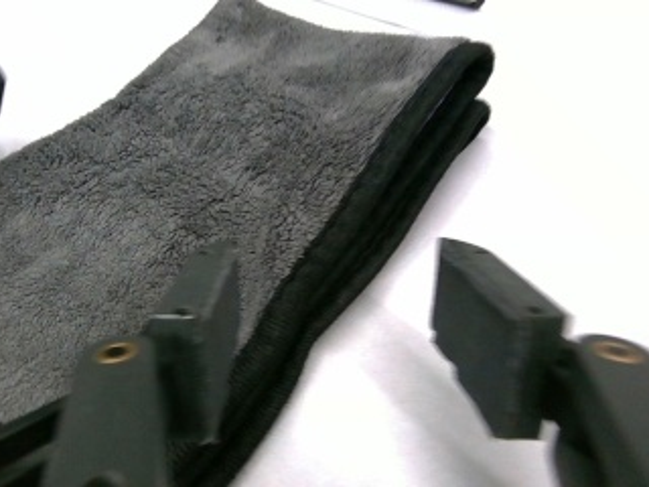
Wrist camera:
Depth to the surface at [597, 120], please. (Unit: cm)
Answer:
Its depth is about 17.0 centimetres.
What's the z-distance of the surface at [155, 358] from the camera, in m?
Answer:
Approximately 0.067 metres.
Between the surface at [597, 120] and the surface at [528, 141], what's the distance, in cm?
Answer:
Roughly 2.6 centimetres in a straight line.
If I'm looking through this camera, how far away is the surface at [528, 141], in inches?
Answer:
It's about 6.7 inches away.
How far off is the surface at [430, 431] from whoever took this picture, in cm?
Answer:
It's roughly 12.0 centimetres from the lens.
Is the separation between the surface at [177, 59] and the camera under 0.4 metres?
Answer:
Yes
